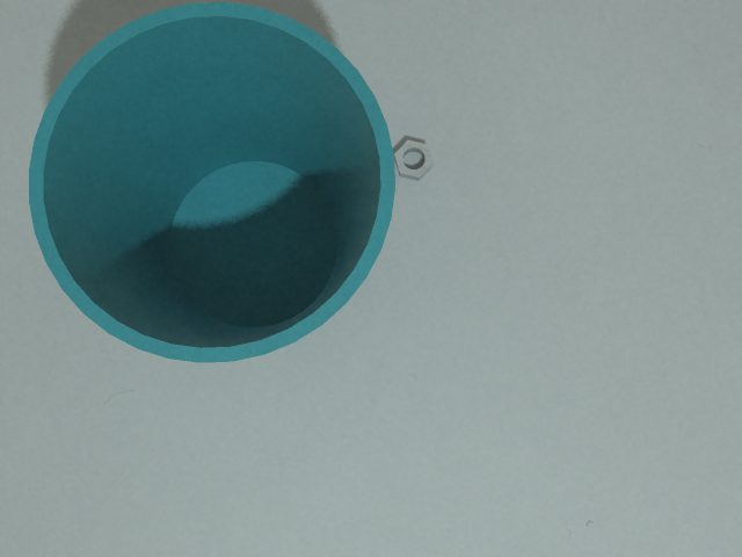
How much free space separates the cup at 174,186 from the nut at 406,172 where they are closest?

approx. 1.8 centimeters

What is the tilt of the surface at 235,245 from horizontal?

approx. 0°

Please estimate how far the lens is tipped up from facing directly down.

approx. 7°

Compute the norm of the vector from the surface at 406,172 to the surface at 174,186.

approx. 6.3 centimeters

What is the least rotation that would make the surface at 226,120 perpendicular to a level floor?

approx. 7°

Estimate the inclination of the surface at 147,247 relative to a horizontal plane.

approx. 82°

